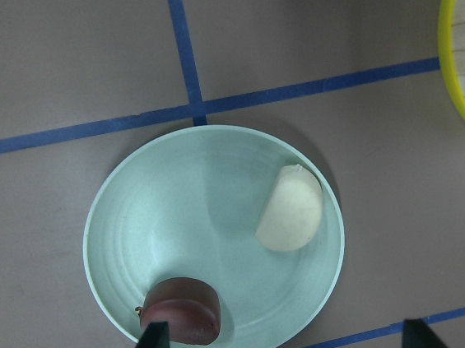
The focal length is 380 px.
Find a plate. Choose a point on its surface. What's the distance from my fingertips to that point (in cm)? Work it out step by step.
Where the fingertips would meet: pixel (282, 329), depth ~ 16.0 cm
Plate: pixel (174, 212), depth ~ 30.3 cm
Forward = object depth - fingertip depth = 30.3 - 16.0 = 14.3 cm
Right of the fingertips ~ -7.5 cm
Down from the fingertips ~ -4.1 cm
Distance = sqrt(forward**2 + right**2 + down**2) = sqrt(14.3**2 + (-7.5)**2 + (-4.1)**2) = 16.7 cm
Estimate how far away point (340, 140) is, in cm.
30.6
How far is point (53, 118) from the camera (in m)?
0.27
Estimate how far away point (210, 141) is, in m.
0.28
